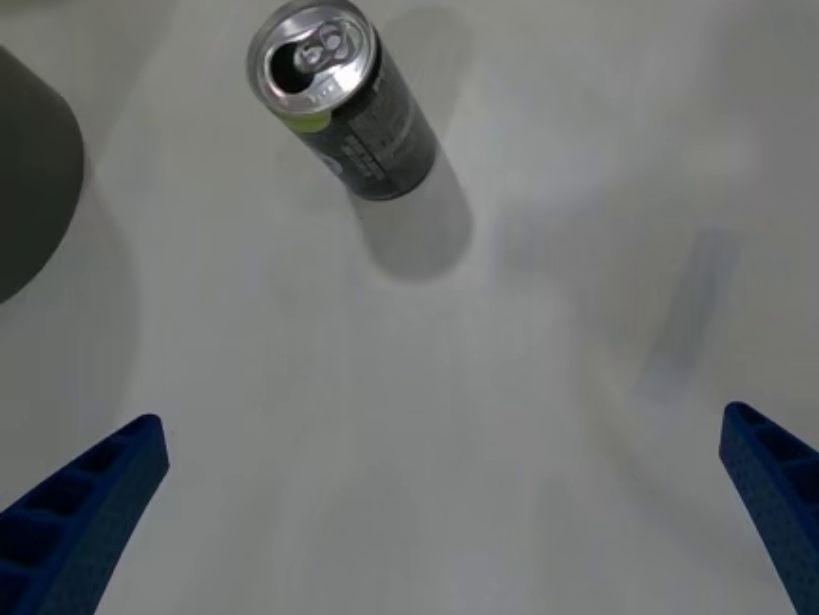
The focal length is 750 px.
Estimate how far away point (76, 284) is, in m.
0.398
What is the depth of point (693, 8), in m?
0.369
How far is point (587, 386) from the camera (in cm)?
32.8
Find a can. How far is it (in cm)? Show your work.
Position in the image: (326, 72)
Opposite edges: (304, 140), (390, 55)
Size in pixels = sqrt((390 - 304)^2 + (140 - 55)^2) = 121 px
Physical size ≈ 4.8 cm
Depth = focal length * physical size / size in pixels = 750 * 4.8 / 121 = 29.8 cm
